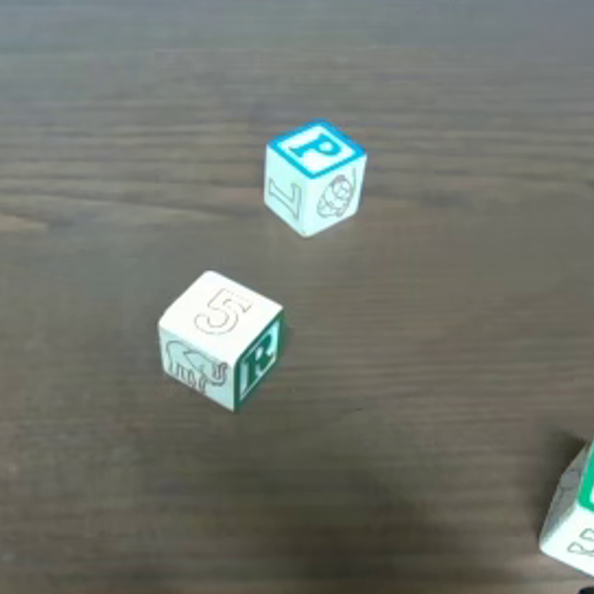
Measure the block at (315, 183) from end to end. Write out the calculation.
Real size ≈ 4.5 cm
Opposite edges: (315, 121), (315, 232)
Size in the image = 232 - 121 = 111 px
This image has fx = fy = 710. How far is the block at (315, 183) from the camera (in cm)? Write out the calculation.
Depth = focal length · real size / size in the image = 710 · 4.5 / 111 = 28.8 cm
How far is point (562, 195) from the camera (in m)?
0.31
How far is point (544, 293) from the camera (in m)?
0.28
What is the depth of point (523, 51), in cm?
38.4
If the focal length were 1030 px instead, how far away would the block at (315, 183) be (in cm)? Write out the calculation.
Depth = focal length · real size / size in the image = 1030 · 4.5 / 111 = 41.8 cm
